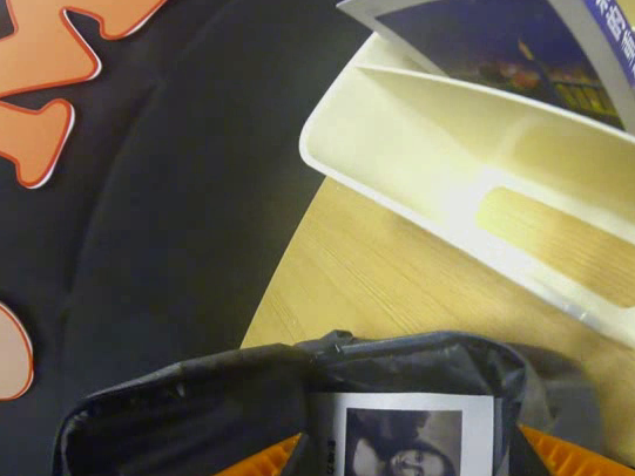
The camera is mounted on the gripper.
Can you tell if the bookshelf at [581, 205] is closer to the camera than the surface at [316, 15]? Yes
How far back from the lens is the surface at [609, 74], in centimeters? 12.7 cm
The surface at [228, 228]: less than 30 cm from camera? No
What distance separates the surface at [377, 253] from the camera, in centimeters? 44.3 cm
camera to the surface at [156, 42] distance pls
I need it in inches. 15.1 in
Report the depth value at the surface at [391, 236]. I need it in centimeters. 43.4 cm
